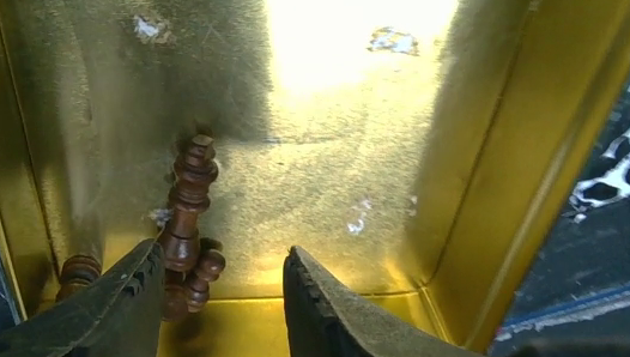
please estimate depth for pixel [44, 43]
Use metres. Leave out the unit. 0.151
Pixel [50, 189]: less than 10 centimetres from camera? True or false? false
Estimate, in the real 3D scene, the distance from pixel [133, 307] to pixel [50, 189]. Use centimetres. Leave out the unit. 10.3
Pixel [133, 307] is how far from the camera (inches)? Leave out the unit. 4.0
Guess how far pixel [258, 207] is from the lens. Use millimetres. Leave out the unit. 206
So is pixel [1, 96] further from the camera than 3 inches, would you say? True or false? true
